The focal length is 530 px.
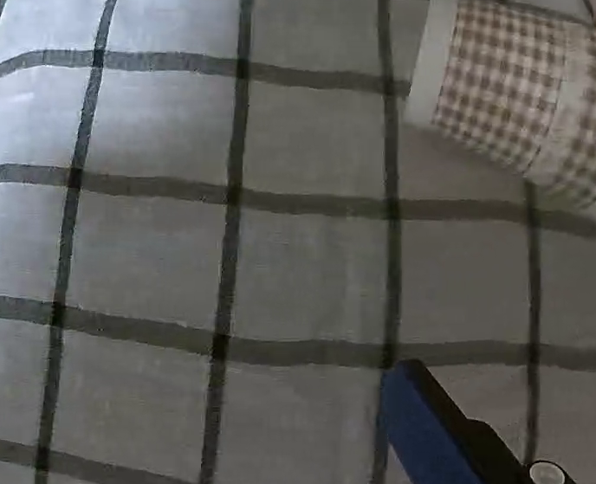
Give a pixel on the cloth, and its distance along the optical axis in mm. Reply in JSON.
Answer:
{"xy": [150, 145], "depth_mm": 195}

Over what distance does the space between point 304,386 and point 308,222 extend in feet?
0.190

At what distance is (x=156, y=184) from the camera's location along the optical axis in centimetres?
19.2

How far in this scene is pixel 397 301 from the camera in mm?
189

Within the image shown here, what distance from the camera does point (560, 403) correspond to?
18.4cm

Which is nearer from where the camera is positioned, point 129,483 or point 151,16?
point 129,483

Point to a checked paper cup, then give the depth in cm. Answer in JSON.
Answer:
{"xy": [544, 111], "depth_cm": 15.7}

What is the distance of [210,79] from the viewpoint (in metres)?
0.204

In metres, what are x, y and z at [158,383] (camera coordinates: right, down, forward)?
(-0.046, 0.049, 0.174)

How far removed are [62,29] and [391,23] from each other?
14.6 centimetres

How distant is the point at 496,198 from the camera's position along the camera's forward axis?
7.96 inches

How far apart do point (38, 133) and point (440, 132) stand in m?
0.156

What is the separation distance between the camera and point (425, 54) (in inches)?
6.49

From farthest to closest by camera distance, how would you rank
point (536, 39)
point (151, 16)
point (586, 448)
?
1. point (151, 16)
2. point (586, 448)
3. point (536, 39)

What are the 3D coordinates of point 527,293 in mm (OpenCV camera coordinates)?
(91, 20, 194)

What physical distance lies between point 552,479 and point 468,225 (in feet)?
0.436

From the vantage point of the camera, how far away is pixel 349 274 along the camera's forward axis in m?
0.190

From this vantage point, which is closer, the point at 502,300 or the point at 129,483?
the point at 129,483

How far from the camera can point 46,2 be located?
207 millimetres
